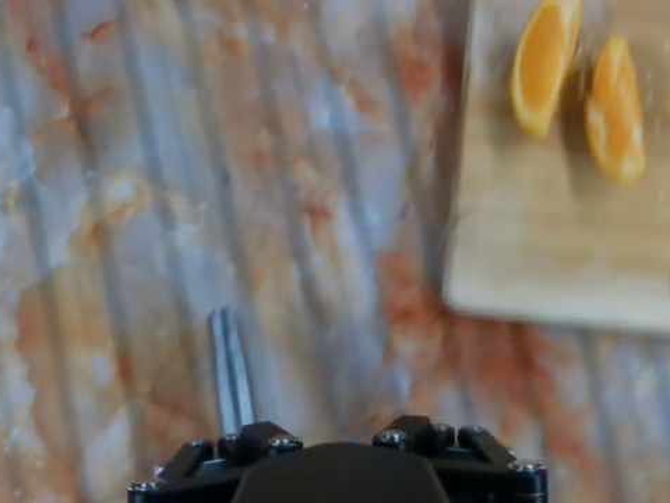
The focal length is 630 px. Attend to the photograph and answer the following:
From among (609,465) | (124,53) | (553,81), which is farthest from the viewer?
(124,53)

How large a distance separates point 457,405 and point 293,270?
0.131 metres

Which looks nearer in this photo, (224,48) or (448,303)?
(448,303)

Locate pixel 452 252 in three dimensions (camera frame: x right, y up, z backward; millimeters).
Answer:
(71, 0, -377)

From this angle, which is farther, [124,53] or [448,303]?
[124,53]

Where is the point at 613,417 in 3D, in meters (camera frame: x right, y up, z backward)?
(0.170, -0.101, -0.383)

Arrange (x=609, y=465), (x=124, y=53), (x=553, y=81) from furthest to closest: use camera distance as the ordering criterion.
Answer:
(x=124, y=53), (x=609, y=465), (x=553, y=81)

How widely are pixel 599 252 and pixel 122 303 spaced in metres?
0.294

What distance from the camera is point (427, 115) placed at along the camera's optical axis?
40.0 cm

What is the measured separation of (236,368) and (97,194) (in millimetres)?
141

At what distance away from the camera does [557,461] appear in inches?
15.04

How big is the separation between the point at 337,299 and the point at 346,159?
89mm

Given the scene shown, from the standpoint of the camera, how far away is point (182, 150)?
404 millimetres

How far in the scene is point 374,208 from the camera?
397mm

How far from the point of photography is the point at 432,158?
1.306 ft

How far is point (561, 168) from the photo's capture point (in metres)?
0.378

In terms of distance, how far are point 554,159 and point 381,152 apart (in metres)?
0.105

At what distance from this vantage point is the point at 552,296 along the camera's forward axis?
373mm

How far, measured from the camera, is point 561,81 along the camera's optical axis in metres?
0.355

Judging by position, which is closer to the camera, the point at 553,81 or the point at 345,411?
the point at 553,81

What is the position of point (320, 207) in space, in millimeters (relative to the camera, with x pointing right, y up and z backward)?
(-9, 28, -399)

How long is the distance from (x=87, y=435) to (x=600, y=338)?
0.323 m

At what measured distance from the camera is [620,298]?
371mm
